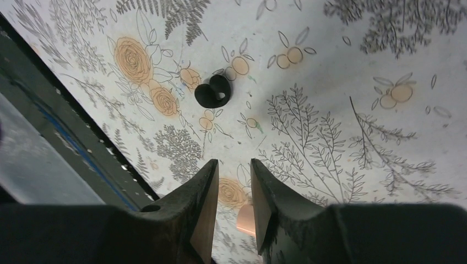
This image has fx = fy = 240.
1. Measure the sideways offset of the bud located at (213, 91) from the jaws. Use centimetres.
left by 1.5cm
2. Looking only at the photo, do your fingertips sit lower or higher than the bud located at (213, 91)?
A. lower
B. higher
A. lower
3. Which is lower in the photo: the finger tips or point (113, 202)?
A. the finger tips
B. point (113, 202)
B. point (113, 202)
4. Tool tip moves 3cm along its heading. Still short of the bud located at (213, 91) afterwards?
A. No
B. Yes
B. Yes
